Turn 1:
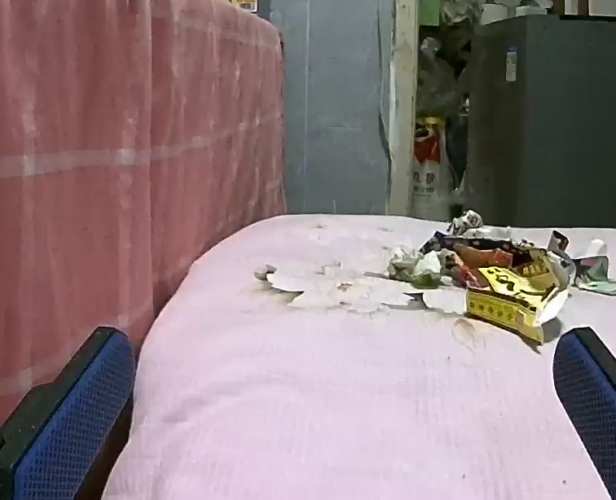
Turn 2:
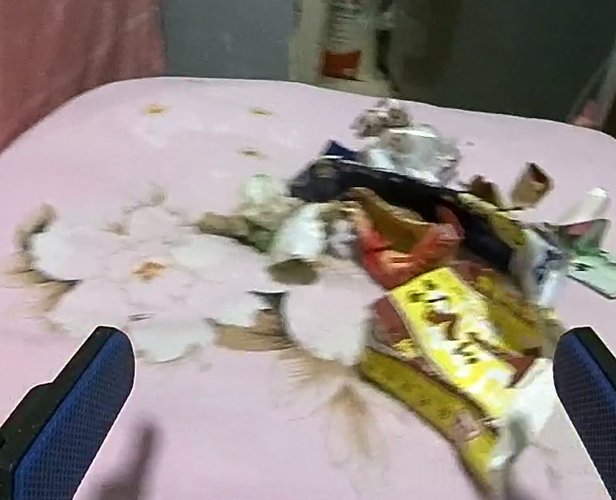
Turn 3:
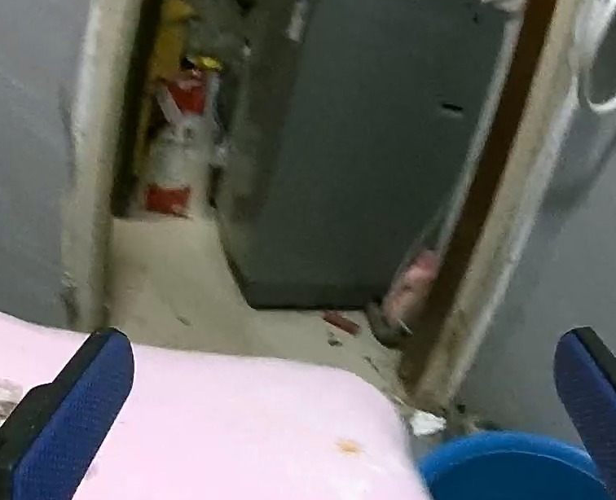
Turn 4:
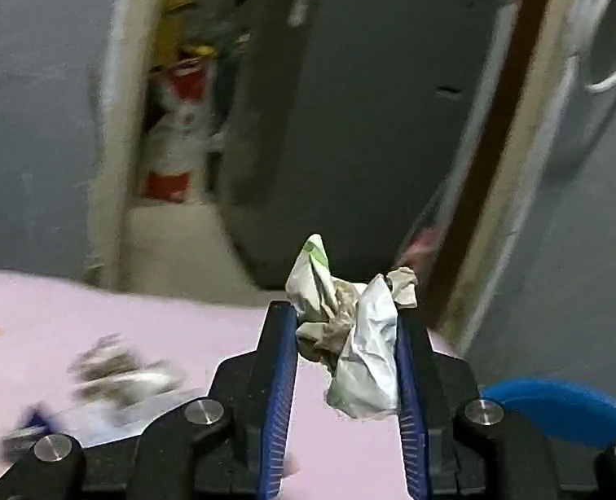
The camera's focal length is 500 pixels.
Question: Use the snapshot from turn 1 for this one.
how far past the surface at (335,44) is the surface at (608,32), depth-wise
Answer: About 24.5 centimeters

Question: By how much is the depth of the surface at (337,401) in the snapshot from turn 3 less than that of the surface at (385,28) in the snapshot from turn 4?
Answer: 71.4 centimeters

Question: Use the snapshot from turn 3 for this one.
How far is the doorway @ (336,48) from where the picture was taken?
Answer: About 98.4 centimeters

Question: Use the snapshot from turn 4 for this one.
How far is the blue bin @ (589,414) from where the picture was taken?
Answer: About 46.2 centimeters

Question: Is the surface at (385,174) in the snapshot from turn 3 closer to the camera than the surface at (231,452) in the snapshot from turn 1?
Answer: No

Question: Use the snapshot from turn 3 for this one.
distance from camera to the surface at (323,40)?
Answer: About 96.5 centimeters

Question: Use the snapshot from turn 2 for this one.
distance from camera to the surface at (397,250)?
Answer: About 20.3 centimeters

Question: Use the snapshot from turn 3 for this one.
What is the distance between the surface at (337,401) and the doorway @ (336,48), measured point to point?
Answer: About 84.4 centimeters

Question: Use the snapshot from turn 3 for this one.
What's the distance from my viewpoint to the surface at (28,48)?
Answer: About 53.2 centimeters

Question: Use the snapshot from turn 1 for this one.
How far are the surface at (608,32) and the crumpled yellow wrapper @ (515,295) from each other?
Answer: About 123.2 centimeters

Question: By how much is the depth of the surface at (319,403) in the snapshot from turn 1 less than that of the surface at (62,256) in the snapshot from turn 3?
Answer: 44.0 centimeters

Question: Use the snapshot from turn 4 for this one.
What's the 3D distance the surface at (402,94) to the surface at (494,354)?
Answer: About 65.2 centimeters

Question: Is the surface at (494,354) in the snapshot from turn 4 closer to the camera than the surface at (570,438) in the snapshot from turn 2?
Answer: No

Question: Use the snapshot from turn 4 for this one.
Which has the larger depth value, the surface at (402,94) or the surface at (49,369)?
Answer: The surface at (402,94)

